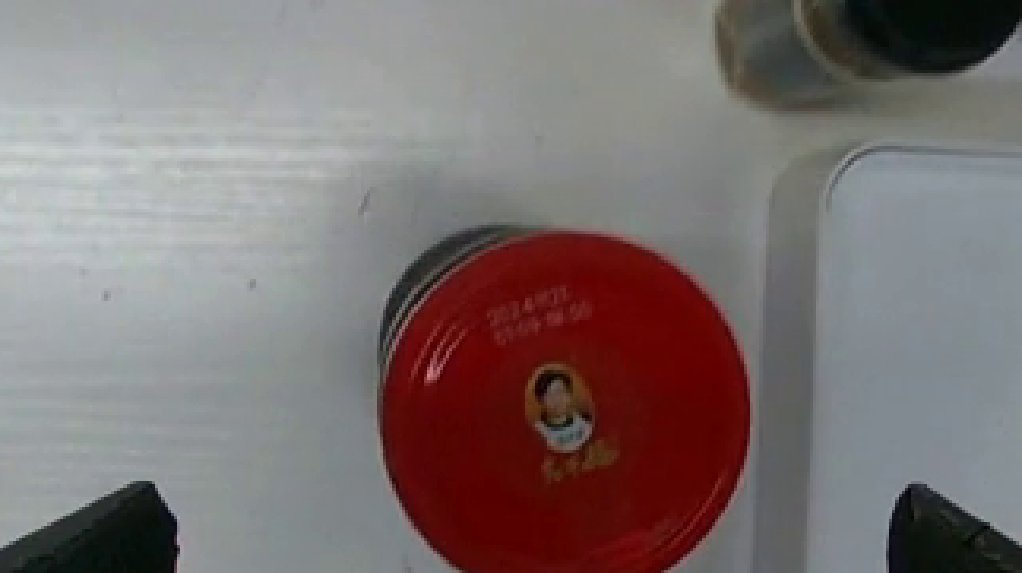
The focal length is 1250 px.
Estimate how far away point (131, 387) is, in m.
0.332
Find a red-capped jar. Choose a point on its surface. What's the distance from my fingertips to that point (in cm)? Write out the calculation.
Where the fingertips would meet: at (522, 502), depth ~ 14.9 cm
Red-capped jar: at (561, 397), depth ~ 21.5 cm
Ahead = object depth - fingertip depth = 21.5 - 14.9 = 6.6 cm
Right of the fingertips ~ 0.4 cm
Down from the fingertips ~ -1.1 cm
Distance = sqrt(ahead**2 + right**2 + down**2) = sqrt(6.6**2 + 0.4**2 + (-1.1)**2) = 6.7 cm
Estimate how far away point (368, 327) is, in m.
0.340
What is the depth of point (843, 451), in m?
0.361
